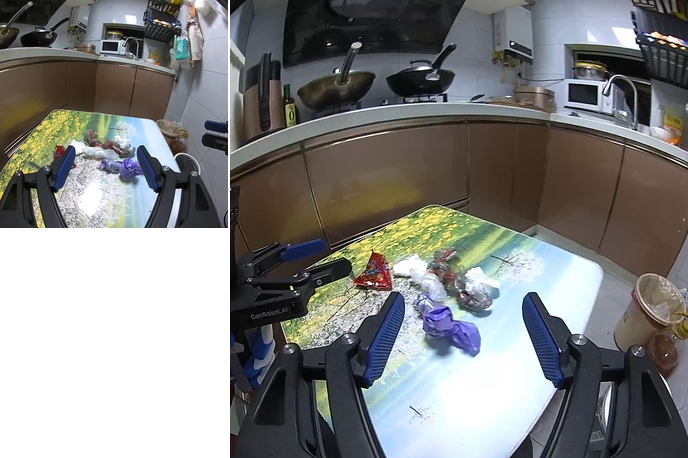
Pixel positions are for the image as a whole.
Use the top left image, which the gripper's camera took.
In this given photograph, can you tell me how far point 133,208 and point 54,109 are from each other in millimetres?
640

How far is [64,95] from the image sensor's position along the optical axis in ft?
2.208

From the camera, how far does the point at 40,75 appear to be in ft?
1.342

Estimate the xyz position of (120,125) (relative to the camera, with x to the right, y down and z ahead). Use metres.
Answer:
(0.034, 0.053, 0.509)

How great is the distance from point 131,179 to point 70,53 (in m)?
0.751

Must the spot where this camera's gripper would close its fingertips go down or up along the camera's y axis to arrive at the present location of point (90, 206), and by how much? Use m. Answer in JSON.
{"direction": "down", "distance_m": 0.170}

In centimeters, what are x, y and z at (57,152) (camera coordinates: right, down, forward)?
(-14.5, 9.9, 23.9)

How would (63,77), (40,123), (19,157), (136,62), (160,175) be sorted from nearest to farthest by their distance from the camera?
(160,175), (19,157), (40,123), (63,77), (136,62)

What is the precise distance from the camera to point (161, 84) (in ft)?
3.648

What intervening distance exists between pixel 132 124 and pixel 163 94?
2.778 ft

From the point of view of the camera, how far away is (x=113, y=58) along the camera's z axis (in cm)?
109.5

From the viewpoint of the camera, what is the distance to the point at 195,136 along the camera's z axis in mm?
703

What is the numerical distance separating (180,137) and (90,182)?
0.814m

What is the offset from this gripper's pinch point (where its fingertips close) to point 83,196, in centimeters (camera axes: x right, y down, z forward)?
(-5.9, 15.7, 6.3)

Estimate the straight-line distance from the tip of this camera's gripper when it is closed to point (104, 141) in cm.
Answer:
27.2

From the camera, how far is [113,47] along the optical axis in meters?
1.485

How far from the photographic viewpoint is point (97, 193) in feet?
0.686

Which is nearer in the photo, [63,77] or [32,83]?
[32,83]

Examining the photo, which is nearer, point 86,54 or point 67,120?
point 67,120

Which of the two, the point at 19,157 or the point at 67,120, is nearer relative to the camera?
the point at 19,157

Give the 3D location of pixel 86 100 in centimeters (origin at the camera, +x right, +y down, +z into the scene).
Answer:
(-28.3, -14.8, 108.7)

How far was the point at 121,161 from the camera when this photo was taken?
0.317 m

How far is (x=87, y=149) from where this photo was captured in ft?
0.998

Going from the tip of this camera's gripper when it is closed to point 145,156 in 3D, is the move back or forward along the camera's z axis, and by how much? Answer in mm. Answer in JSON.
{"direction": "back", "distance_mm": 37}

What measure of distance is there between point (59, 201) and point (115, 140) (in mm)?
256

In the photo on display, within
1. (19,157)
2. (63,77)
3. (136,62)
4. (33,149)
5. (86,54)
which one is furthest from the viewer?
(136,62)

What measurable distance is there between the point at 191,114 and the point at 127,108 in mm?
758
